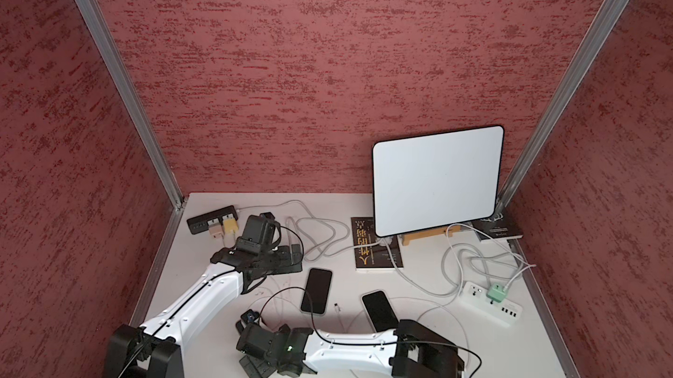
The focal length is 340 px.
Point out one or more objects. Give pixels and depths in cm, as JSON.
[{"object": "black booklet right corner", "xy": [500, 227], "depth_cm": 114.2}, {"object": "black power strip", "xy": [199, 224], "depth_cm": 111.5}, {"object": "wooden tablet stand", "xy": [406, 239], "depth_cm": 108.7}, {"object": "white tablet panel", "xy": [438, 180], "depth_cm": 102.8}]
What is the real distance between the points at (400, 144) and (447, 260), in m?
0.399
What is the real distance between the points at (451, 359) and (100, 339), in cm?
82.7
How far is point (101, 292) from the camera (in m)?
0.858
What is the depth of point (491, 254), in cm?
108.5
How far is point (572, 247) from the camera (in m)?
0.928
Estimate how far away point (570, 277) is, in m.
0.931
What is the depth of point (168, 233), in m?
1.199
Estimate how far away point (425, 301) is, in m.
0.986
